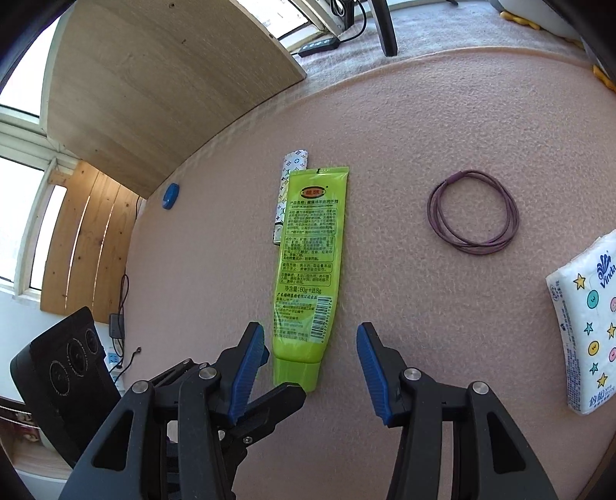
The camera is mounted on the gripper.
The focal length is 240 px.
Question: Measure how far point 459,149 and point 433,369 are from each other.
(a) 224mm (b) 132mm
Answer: b

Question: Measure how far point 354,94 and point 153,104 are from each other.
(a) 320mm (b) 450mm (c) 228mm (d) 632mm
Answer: a

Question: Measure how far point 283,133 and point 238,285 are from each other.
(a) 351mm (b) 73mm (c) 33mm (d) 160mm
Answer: d

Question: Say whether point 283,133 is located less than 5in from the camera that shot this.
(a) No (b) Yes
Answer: a

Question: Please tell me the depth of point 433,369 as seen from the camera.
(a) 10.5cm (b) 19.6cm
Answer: a

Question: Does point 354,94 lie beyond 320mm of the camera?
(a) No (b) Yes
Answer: a

